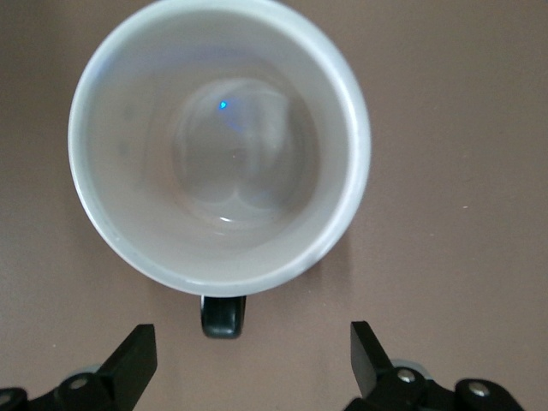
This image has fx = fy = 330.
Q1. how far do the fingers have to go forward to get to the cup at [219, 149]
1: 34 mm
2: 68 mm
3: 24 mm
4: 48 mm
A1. 1: 34 mm

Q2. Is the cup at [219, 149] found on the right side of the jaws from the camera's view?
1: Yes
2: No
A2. 2: No

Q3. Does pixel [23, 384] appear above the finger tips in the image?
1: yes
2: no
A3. 2: no

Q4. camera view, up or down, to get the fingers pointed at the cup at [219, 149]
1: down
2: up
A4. 2: up

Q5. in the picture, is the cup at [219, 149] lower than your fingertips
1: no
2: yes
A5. 1: no

